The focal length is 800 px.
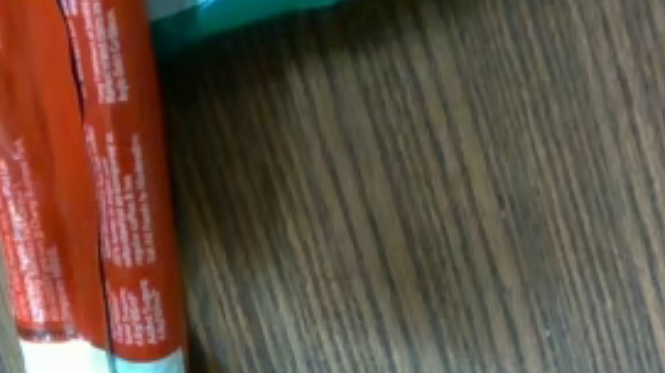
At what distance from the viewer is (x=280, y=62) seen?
107 millimetres

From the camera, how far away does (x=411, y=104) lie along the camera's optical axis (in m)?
0.108

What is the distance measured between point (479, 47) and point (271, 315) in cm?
4.6

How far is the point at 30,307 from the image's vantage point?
3.91 inches

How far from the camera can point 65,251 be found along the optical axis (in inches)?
3.80

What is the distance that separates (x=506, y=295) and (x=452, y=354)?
1.1 centimetres

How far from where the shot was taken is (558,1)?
0.345ft

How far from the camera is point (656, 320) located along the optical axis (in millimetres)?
113

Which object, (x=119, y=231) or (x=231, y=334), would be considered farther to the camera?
(x=231, y=334)

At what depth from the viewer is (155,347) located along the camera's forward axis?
0.102 meters

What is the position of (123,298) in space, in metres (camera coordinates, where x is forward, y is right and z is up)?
(0.099, -0.026, -0.014)

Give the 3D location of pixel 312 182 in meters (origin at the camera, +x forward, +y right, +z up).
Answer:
(0.111, -0.003, 0.001)

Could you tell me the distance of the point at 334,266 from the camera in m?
0.113

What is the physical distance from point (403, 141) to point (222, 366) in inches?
1.64

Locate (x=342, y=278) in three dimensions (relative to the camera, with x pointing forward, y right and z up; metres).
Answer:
(0.114, 0.001, -0.013)

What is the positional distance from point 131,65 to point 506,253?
5.5 centimetres

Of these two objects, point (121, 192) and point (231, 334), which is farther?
point (231, 334)

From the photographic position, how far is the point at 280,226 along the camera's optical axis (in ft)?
0.368
